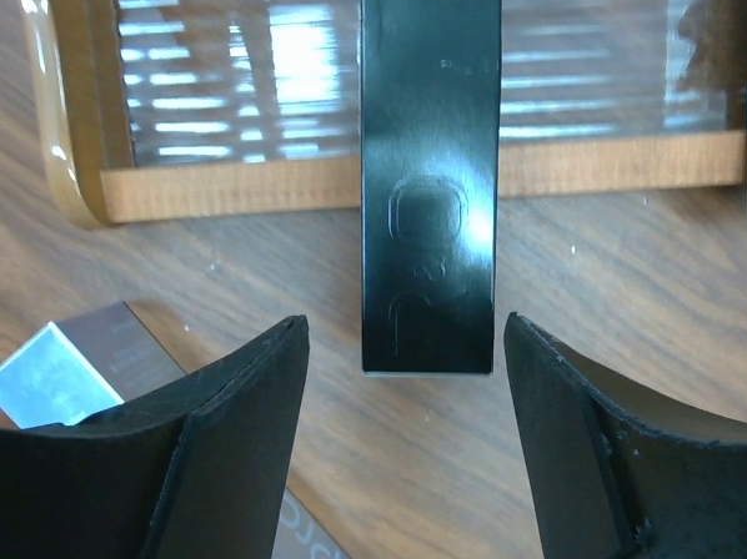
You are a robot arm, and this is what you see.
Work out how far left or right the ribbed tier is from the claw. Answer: 6.4 centimetres to the left
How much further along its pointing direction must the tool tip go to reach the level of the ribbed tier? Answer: ~10.6 centimetres
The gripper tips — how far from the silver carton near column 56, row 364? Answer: ~13.1 centimetres
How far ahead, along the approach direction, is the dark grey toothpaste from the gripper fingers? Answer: ~2.8 centimetres
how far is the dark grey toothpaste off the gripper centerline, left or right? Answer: 0.7 centimetres to the right
